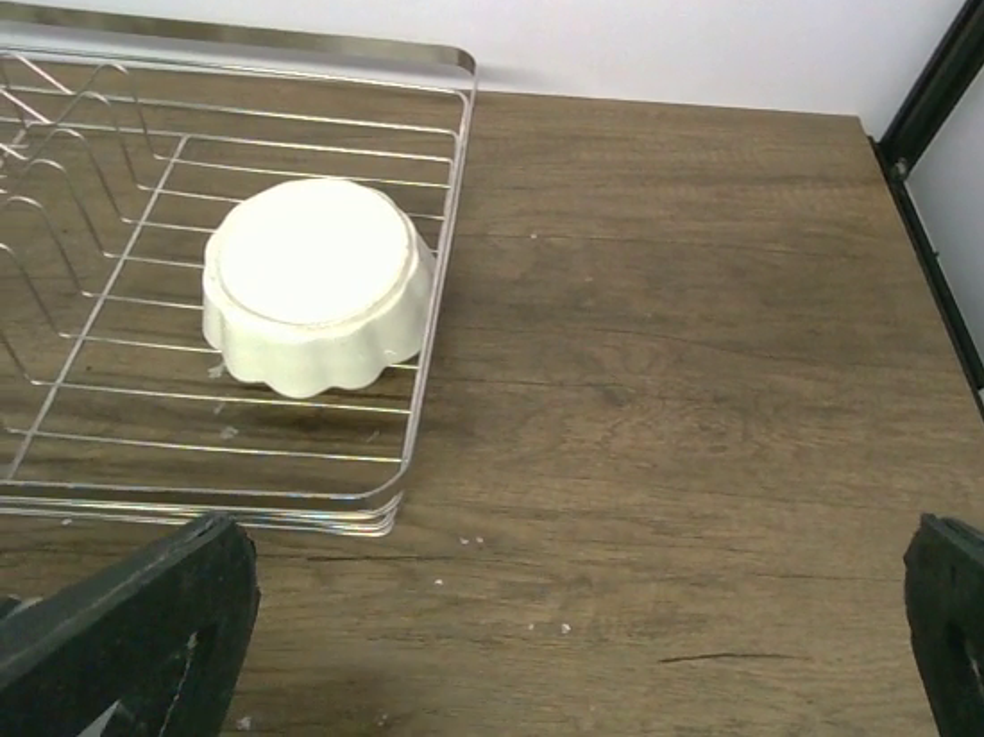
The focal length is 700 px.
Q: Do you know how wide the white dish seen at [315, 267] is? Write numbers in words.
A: twelve centimetres
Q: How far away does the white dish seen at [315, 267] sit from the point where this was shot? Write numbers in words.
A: thirty-nine centimetres
